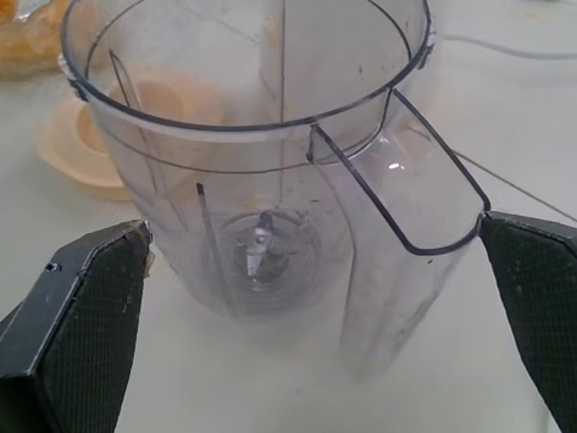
How far does the camera sit from the point at (x=570, y=270)? [centimeters] No need to be exact. Don't use digits. Seven centimetres
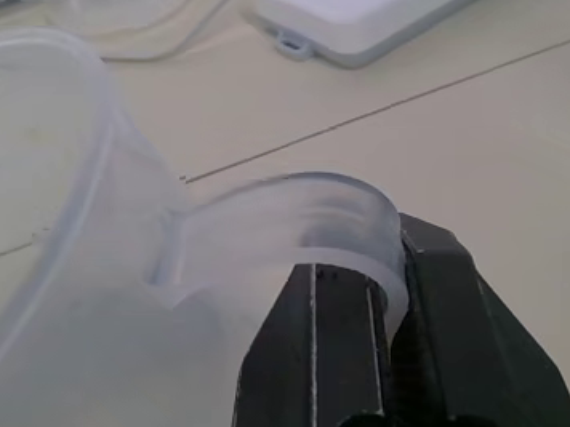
How far does the camera sit from the point at (x=319, y=359)? [centimeters] No need to be exact. Don't use digits. Six centimetres
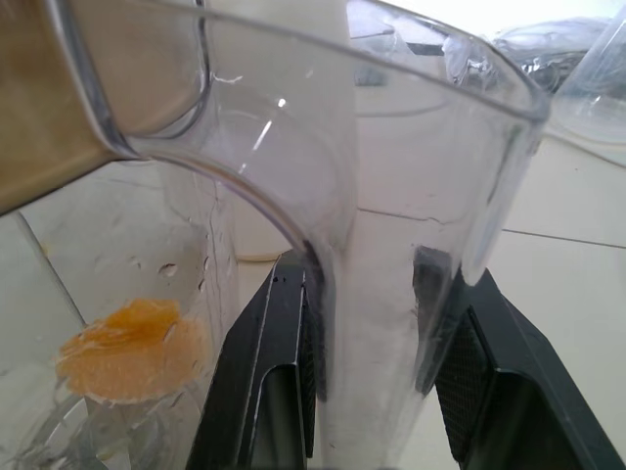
How far does the camera sit from the point at (x=242, y=328)? [centimeters] No need to be exact. Don't use digits. Seven centimetres
